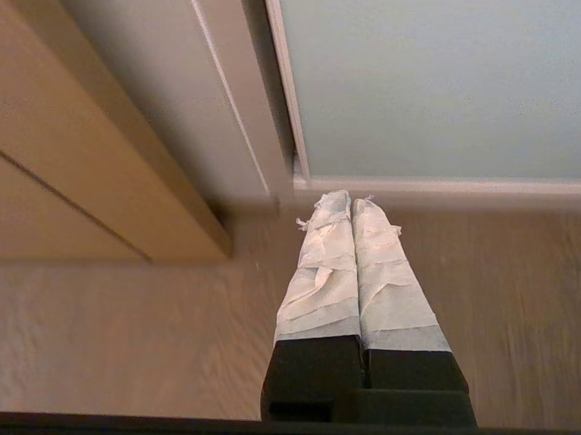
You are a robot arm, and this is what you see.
Need the closer of the surface at (458,268) and the surface at (242,94) to the camera. surface at (242,94)
Which object, the surface at (259,192) or the surface at (521,86), has more distance to the camera? surface at (259,192)
I need to know which is nearer the camera, the surface at (503,21) or the surface at (305,179). surface at (503,21)
What's the distance from my viewpoint to the surface at (192,379)? [cm] Round it. Digits only. 67
how far between the surface at (458,268) and the surface at (192,379)
[cm] Round it. Digits only. 50
I'd like to know the distance between the surface at (503,21) and the surface at (305,179). [cm] Round it. Digits only. 40
